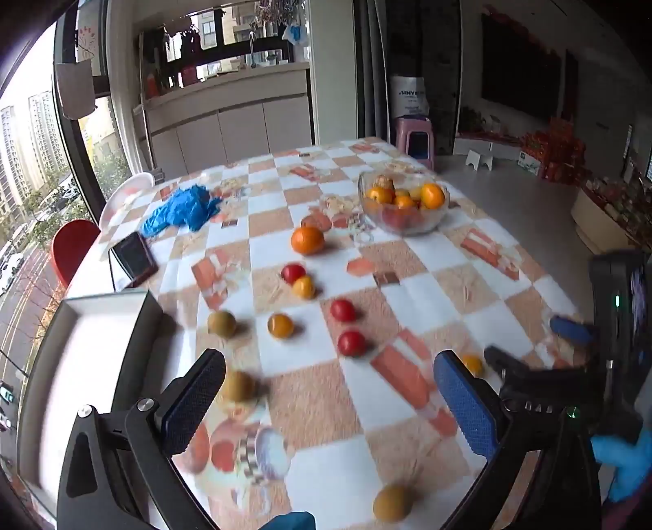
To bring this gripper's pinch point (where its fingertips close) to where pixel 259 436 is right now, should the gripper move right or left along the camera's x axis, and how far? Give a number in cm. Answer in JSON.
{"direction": "left", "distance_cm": 5.1}

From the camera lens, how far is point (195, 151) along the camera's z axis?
1310mm

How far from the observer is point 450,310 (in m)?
0.227

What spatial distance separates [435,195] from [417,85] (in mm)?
1584

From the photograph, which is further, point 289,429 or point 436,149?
point 436,149

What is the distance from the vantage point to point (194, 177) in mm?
533

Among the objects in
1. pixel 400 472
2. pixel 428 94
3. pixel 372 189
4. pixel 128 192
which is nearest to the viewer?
pixel 400 472

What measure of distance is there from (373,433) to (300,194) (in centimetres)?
36.8

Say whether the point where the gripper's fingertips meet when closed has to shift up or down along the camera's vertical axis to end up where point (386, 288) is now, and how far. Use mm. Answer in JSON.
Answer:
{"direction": "up", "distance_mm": 26}

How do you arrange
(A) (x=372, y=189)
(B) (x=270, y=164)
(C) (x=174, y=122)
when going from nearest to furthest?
(A) (x=372, y=189), (B) (x=270, y=164), (C) (x=174, y=122)

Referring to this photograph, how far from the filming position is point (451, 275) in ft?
0.849

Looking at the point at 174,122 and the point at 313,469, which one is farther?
the point at 174,122

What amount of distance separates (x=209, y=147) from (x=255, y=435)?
5.496 ft

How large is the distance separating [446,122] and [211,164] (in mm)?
1986

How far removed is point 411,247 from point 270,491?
290 mm

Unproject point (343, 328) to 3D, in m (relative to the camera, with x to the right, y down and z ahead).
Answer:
(0.013, 0.044, 0.220)

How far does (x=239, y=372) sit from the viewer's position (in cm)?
17.2

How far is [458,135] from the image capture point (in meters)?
1.860

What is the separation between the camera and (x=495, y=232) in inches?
11.90

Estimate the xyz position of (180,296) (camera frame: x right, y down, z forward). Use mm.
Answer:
(-172, 20, 256)

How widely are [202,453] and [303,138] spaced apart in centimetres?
170.9

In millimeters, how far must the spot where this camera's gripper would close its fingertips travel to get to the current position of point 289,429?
85

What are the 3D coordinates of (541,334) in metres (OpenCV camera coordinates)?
(0.224, 0.059, 0.189)

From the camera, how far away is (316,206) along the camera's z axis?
376 millimetres

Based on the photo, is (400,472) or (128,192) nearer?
(400,472)

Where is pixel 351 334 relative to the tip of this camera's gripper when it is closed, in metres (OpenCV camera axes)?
(0.017, 0.008, 0.061)

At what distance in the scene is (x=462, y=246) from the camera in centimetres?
29.4
